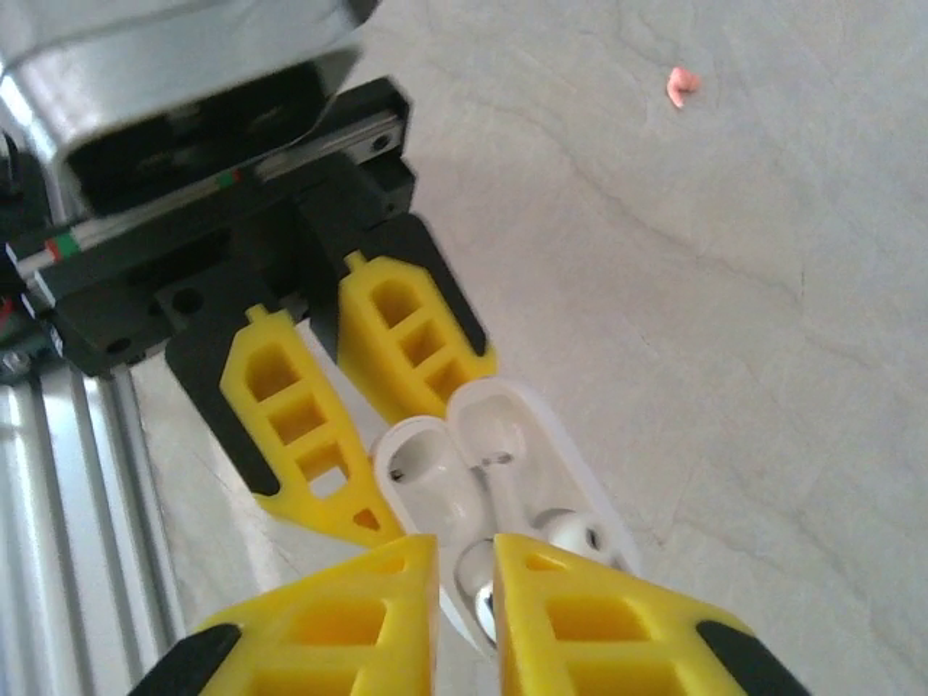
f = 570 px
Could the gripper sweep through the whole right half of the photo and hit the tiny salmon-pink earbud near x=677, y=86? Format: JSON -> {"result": "yes"}
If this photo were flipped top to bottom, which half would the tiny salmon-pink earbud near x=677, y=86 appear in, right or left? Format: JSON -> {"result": "right"}
